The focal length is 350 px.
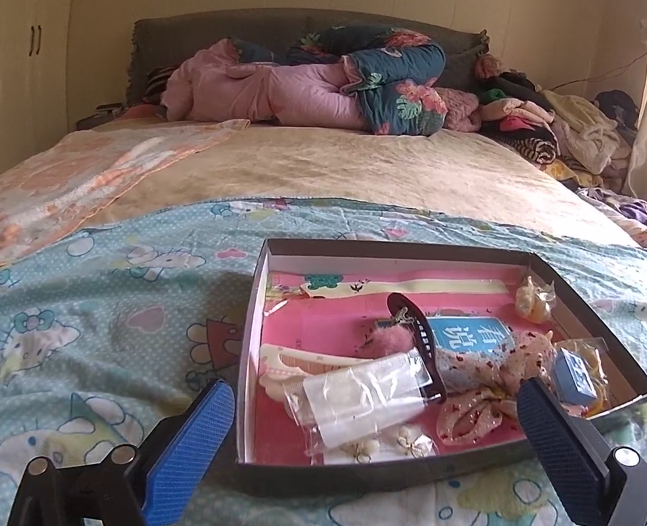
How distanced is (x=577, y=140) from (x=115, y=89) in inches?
112.75

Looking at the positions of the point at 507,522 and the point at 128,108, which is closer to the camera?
the point at 507,522

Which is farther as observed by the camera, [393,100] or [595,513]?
[393,100]

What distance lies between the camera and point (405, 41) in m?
1.222

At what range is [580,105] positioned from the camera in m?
1.429

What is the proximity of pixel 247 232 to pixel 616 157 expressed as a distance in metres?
1.891

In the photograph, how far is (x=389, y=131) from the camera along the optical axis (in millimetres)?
1147

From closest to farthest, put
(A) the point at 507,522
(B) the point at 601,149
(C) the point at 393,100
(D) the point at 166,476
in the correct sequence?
1. (D) the point at 166,476
2. (A) the point at 507,522
3. (C) the point at 393,100
4. (B) the point at 601,149

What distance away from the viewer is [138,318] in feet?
0.907

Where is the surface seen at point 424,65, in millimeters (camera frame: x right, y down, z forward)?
(371, -799, 1200)

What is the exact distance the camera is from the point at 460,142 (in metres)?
1.224

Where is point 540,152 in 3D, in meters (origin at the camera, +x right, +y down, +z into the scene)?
(1.006, -0.550, 1.373)

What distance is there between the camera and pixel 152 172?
633 mm

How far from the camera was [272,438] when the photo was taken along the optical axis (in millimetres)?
191

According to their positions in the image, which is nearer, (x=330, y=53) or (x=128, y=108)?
(x=330, y=53)

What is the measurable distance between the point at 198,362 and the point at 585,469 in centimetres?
24.5

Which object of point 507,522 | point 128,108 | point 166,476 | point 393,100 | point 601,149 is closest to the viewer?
point 166,476

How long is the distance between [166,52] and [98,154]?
1296mm

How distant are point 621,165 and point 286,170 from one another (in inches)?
69.68

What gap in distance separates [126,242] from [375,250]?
11.74 inches

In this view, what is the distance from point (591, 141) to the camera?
1.303m

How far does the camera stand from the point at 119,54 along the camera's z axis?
1.807m

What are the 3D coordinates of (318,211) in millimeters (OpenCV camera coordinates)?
(-8, -74, 494)
